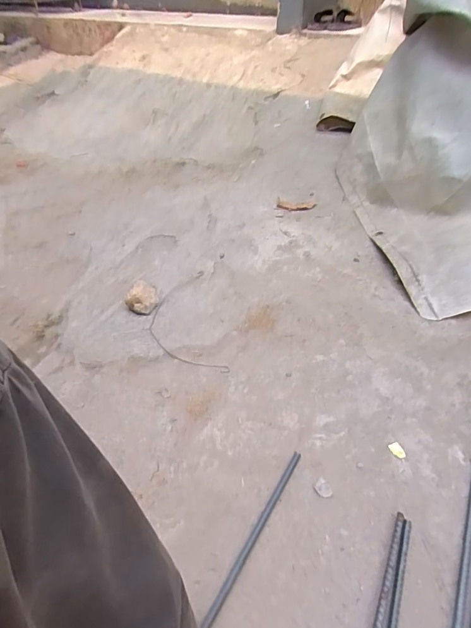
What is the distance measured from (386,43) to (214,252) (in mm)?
1182

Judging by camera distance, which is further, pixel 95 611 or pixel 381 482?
pixel 381 482

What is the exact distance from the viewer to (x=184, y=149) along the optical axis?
147.1 centimetres

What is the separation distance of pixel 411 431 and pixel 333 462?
0.459 ft

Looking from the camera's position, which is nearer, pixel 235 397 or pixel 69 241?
pixel 235 397

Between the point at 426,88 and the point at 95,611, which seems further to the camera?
the point at 426,88

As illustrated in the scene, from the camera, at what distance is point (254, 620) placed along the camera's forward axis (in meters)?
0.43

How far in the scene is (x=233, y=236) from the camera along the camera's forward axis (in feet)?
3.40

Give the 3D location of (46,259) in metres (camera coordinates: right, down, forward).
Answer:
(-0.505, -0.146, 1.039)

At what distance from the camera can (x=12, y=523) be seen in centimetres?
15.4

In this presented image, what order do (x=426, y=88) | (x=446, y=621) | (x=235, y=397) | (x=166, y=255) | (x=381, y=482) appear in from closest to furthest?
(x=446, y=621) < (x=381, y=482) < (x=235, y=397) < (x=166, y=255) < (x=426, y=88)

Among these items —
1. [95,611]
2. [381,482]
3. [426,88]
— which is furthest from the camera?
[426,88]

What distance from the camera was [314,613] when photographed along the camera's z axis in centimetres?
44.0

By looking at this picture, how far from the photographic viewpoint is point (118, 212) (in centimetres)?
122.1

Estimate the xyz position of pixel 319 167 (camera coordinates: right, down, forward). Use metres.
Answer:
(0.287, -0.503, 1.333)

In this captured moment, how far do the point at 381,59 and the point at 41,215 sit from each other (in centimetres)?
135.2

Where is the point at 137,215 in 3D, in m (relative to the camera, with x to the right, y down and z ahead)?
(-0.302, -0.304, 1.202)

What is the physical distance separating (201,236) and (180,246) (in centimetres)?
7.6

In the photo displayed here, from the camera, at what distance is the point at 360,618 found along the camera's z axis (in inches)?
17.09

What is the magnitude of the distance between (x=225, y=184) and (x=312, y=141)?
0.41 metres

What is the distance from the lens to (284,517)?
51.6 cm

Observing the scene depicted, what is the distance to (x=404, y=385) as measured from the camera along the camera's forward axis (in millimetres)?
669

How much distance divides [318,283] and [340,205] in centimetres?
40.9
